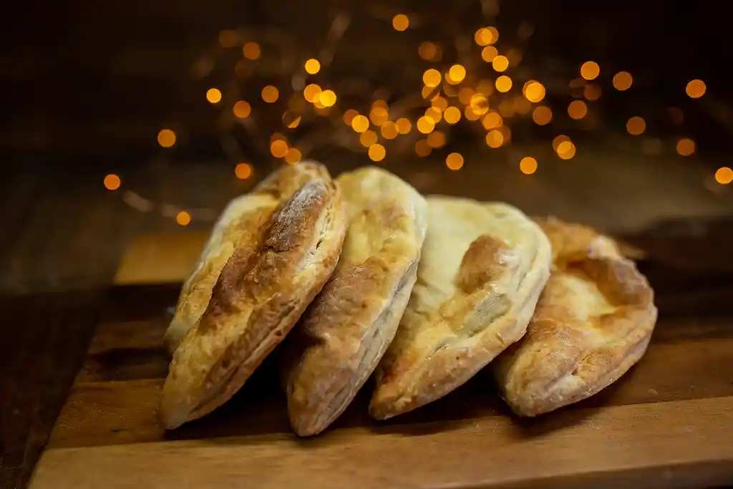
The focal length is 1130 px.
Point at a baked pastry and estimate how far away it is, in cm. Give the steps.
Location: (356, 299)
Endpoints: (303, 435), (400, 180)
Span in pixels = √((400 − 303)² + (435 − 180)²) = 273 px
Real span ≈ 11.5 cm
Distance from the camera = focal length × real span / span in pixels = 1130 × 11.5 / 273 = 47.6 cm
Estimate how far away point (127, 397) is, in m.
0.50
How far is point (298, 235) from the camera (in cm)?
48.2
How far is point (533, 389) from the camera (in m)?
0.47
